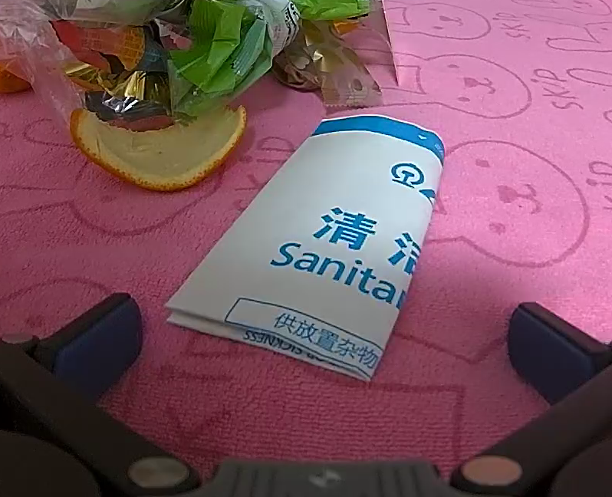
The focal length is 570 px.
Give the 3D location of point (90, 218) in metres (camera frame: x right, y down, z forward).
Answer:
(-0.077, -0.009, 0.195)

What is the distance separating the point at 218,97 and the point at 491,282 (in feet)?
0.403

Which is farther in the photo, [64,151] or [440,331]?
[64,151]

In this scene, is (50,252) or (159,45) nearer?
(50,252)

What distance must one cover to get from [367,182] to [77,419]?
13.9cm

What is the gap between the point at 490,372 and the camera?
14.5 centimetres

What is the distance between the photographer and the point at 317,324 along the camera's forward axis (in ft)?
0.478

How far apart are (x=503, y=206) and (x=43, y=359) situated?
16.5cm

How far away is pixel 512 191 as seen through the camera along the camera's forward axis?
0.684ft

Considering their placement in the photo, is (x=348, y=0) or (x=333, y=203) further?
(x=348, y=0)

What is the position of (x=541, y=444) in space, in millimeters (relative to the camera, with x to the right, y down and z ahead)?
(28, 25, 63)

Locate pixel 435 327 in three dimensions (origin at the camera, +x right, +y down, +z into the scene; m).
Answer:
(0.036, 0.023, 0.158)

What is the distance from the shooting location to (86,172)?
0.217m

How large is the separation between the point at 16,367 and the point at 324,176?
0.136m

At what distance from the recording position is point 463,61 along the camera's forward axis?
30.9 cm

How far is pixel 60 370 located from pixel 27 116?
203 millimetres

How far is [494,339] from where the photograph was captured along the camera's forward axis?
15.3 centimetres

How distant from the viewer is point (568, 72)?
0.302 meters

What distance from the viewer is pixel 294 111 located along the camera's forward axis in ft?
0.840

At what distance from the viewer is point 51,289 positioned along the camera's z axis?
16.7 centimetres

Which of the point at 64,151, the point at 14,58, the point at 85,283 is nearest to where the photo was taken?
the point at 85,283

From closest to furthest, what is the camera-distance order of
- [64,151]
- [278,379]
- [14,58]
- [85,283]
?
[278,379], [85,283], [14,58], [64,151]

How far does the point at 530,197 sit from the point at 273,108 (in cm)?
12.2
